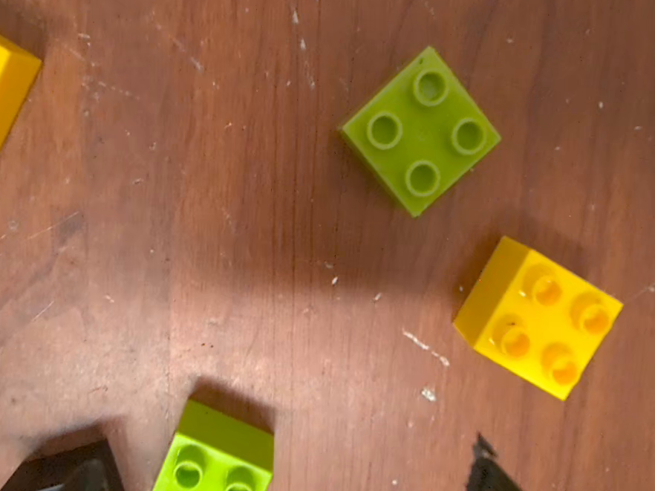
Two claims: the olive green brick seen at (419, 131) is to the left of the lime green brick seen at (208, 482), or the olive green brick seen at (419, 131) is to the right of the lime green brick seen at (208, 482), from the camera's view. Which direction appears in the false claim: left or right?
left
In the camera view, does sliding the olive green brick seen at (419, 131) away from the lime green brick seen at (208, 482) mean moving it left or right?
right
Ranked by vertical place in the image, with rank 1 nearest the top edge, which of the olive green brick seen at (419, 131) or the lime green brick seen at (208, 482) has the higher-numbered rank?
the lime green brick
